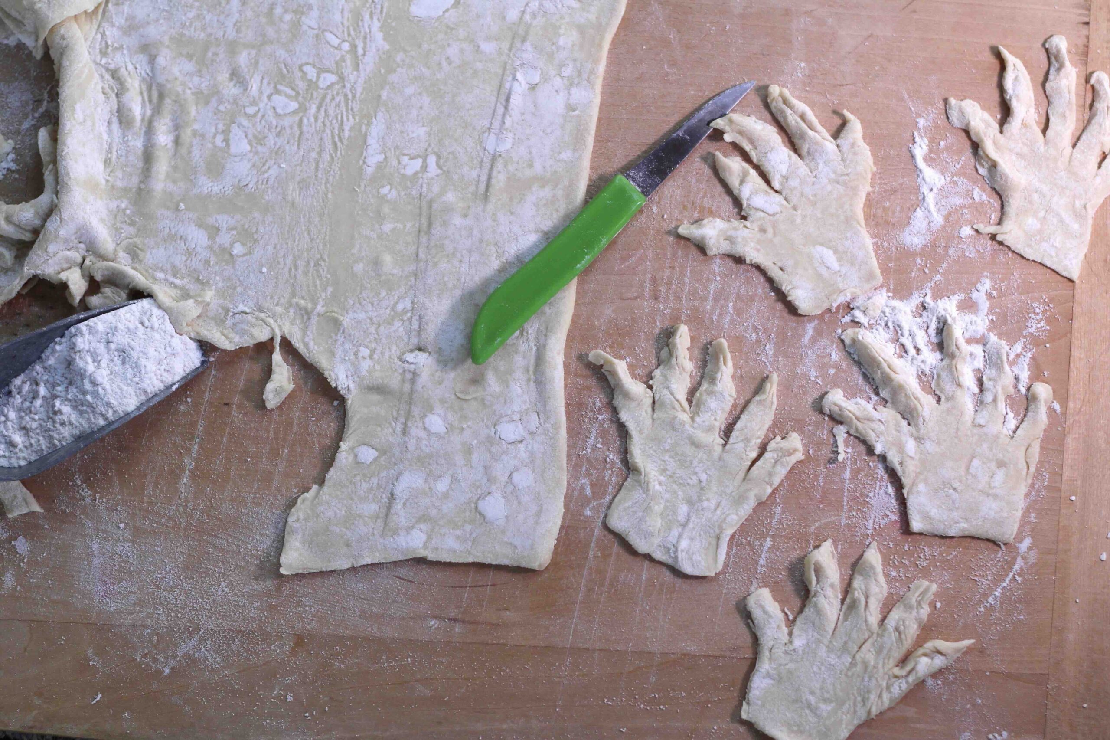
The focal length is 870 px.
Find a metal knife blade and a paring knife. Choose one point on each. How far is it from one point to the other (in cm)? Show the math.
Metal knife blade: pixel (684, 140), depth: about 40.0 cm
Paring knife: pixel (589, 231), depth: about 38.4 cm
Difference across the image: about 6.3 cm
Depth difference = 40.0 - 38.4 = 1.6 cm
Straight-line distance = sqrt(difference across the image^2 + depth difference^2) = sqrt(6.3^2 + 1.6^2) = 6.5 cm
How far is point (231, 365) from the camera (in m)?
0.399
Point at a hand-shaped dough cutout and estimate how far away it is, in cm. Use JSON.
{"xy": [692, 458], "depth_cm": 39.2}
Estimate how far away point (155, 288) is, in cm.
38.1
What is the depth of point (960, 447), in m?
0.396
